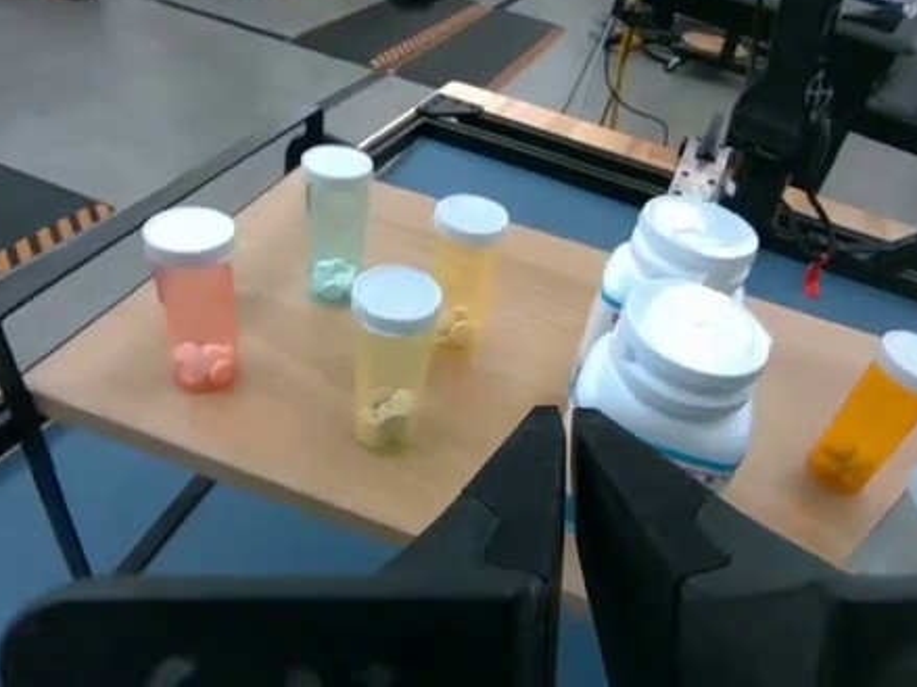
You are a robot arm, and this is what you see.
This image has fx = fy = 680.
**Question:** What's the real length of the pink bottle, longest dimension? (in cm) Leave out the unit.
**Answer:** 6.3

